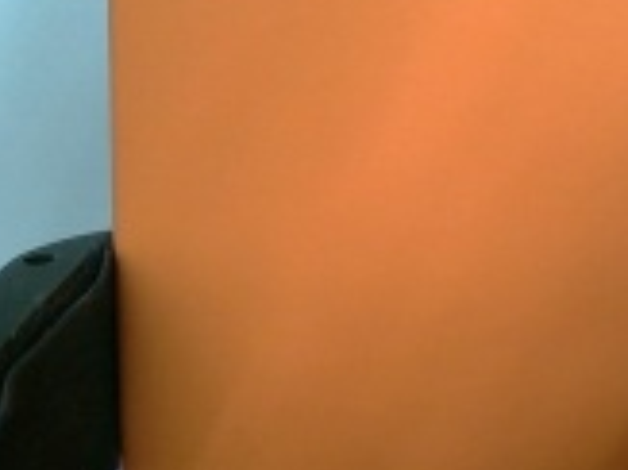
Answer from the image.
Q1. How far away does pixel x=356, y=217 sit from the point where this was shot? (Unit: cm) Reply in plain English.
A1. Pixel x=356, y=217 lies at roughly 8.2 cm from the camera.

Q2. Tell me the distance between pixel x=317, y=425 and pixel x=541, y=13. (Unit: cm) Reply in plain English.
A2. The segment joining pixel x=317, y=425 and pixel x=541, y=13 has a length of 4.6 cm.

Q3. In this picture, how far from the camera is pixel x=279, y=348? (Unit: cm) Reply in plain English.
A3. Relative to the camera, pixel x=279, y=348 sits at a depth of 8.3 cm.

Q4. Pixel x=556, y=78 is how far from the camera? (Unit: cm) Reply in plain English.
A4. From the lens, pixel x=556, y=78 is about 8.0 cm away.

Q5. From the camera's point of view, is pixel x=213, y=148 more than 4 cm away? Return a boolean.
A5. True

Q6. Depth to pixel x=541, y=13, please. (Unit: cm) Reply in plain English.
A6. The distance between the lens and pixel x=541, y=13 is 8.0 cm.

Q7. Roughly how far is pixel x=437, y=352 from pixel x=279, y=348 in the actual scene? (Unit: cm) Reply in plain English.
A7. Pixel x=437, y=352 and pixel x=279, y=348 are 1.6 cm apart.

